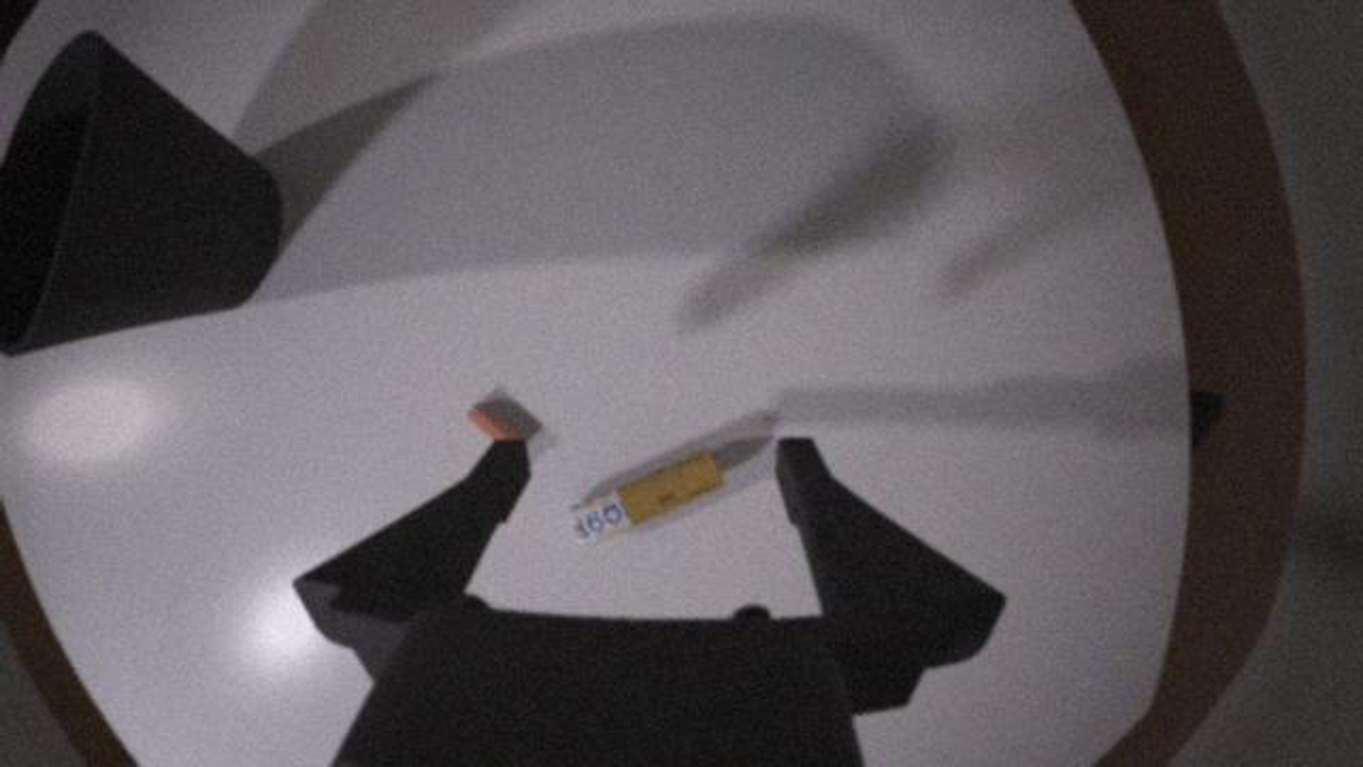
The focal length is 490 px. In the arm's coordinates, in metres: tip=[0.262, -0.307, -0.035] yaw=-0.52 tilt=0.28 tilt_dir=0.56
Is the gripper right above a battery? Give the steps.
Battery: at (646, 497)
Spot straight below the gripper: (643, 429)
Offset right in the picture ≈ -0.001 m
Offset up in the picture ≈ -0.019 m
Picture right, in the arm's axes = (cos(yaw), sin(yaw)) = (cos(-0.52), sin(-0.52)) = (0.868, -0.497)
Picture up, in the arm's axes = (-sin(yaw), cos(yaw)) = (0.497, 0.868)
Move = offset right × picture right + offset up × picture up = -0.001 × (0.868, -0.497) + (-0.019) × (0.497, 0.868) = (-0.010, -0.016) m
New position = tip + move = (0.262, -0.307) + (-0.010, -0.016) = (0.252, -0.323) m
Length of the move = √((-0.010)² + (-0.016)²) = 0.019 m
Lined up (within 0.02 m)? 0.019 < 0.02, so yes
